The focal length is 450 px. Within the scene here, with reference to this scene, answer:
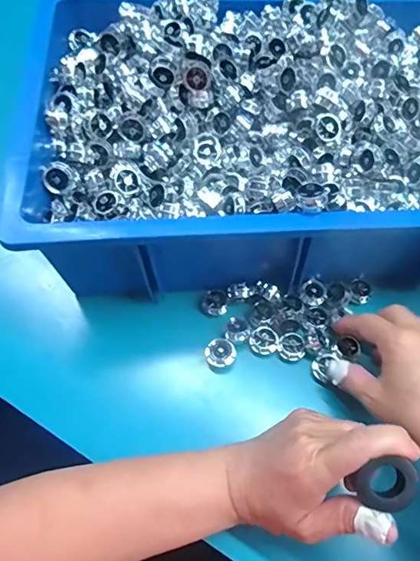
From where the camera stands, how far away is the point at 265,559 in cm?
32.3

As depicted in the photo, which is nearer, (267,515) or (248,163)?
(267,515)

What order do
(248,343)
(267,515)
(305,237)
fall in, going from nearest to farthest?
(267,515) < (305,237) < (248,343)

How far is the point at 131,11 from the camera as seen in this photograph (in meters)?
0.45

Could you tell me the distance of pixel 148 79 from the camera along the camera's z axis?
1.466 feet

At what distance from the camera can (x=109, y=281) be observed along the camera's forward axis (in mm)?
419

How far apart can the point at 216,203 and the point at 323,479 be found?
22.1cm

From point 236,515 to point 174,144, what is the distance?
1.074 feet

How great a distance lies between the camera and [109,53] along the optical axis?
461 millimetres

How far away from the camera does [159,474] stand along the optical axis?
1.011 ft

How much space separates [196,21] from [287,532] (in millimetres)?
458

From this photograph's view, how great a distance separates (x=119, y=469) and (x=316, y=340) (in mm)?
191

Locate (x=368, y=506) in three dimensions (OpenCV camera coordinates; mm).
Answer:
(95, 135, 248)

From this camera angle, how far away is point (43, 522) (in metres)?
0.28

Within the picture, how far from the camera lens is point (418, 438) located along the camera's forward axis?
0.909ft

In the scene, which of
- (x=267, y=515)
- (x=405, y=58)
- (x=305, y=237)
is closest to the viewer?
(x=267, y=515)

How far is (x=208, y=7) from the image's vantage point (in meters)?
0.48

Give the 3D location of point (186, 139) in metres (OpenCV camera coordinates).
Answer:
(-0.019, -0.130, 0.441)

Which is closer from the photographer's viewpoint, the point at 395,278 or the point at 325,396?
the point at 325,396

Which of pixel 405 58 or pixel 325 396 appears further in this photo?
pixel 405 58

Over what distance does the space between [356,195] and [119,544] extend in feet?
1.05

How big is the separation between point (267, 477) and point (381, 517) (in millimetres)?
73

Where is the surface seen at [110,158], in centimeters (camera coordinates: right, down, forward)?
(-8.7, -10.8, 43.0)
